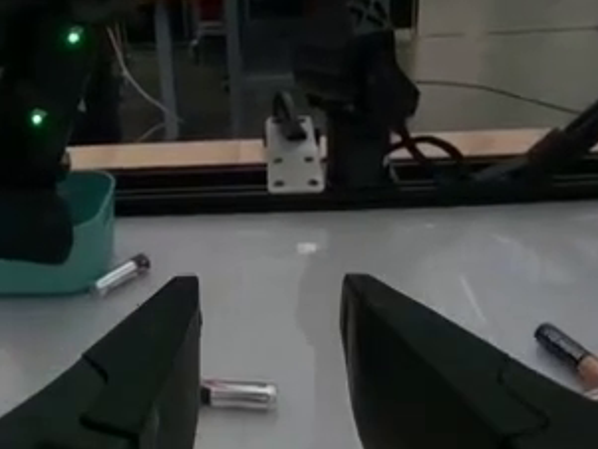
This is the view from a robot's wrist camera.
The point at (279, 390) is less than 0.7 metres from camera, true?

yes

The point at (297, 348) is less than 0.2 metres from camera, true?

no

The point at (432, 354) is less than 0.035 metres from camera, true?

no

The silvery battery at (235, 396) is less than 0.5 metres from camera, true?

yes

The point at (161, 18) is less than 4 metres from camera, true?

yes

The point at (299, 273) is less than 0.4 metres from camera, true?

no

